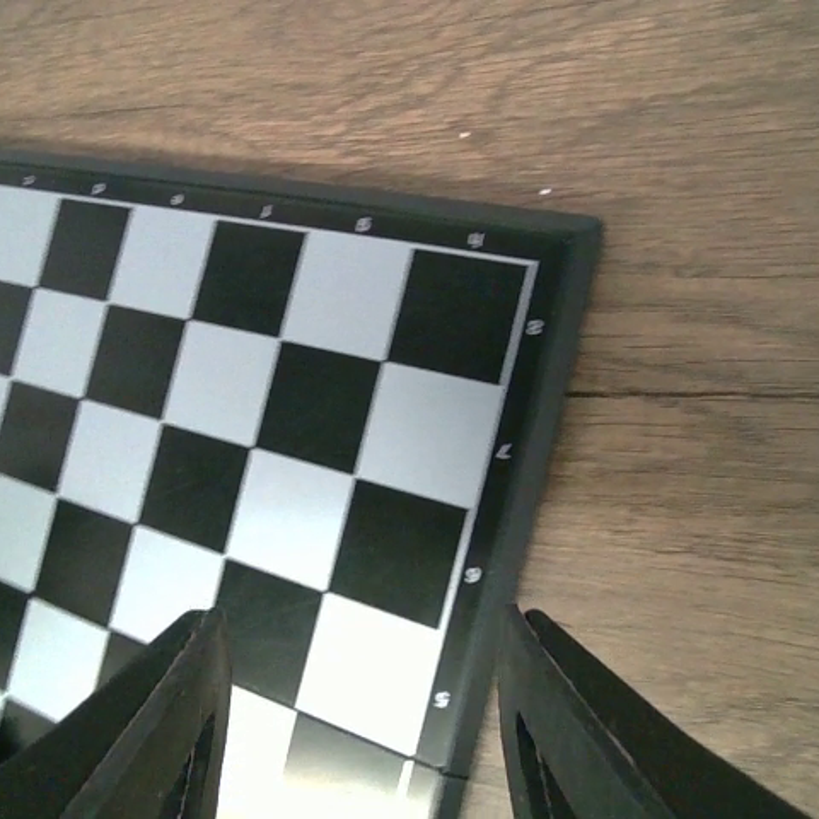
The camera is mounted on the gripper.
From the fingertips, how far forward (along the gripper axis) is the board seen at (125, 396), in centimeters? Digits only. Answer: 11.5
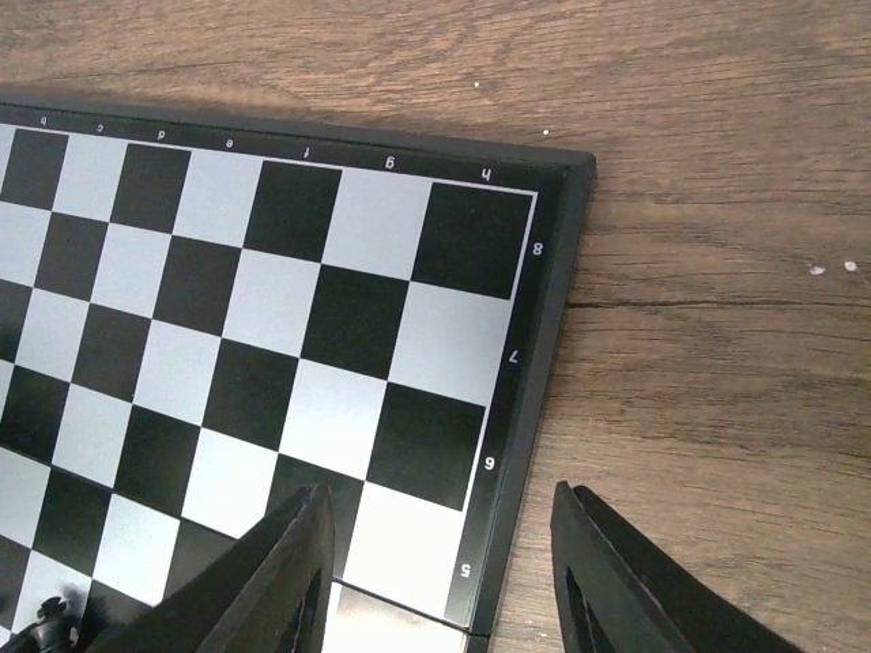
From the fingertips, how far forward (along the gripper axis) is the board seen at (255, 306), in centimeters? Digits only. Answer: 9.3
